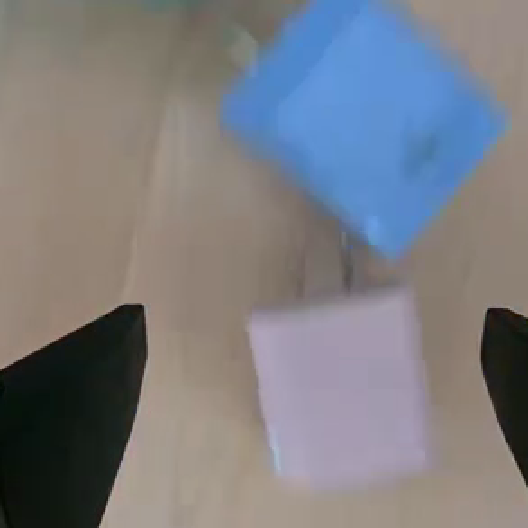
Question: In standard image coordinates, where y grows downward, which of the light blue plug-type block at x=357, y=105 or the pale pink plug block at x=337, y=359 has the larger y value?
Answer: the pale pink plug block

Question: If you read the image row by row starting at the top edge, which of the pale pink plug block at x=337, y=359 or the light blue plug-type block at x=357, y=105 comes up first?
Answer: the light blue plug-type block

